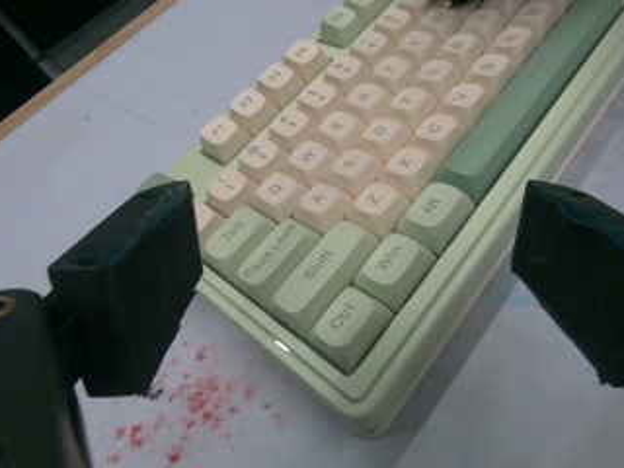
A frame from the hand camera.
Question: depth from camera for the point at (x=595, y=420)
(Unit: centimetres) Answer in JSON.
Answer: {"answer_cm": 11.2}

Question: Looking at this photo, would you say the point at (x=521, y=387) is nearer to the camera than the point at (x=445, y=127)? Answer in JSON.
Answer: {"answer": true}

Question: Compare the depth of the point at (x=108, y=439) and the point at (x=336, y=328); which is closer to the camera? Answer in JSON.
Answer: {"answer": "point at (x=336, y=328)"}

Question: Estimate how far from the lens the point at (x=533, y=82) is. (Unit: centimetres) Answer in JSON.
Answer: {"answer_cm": 15.3}

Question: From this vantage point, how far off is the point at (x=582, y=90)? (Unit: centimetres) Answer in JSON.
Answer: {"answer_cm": 15.2}

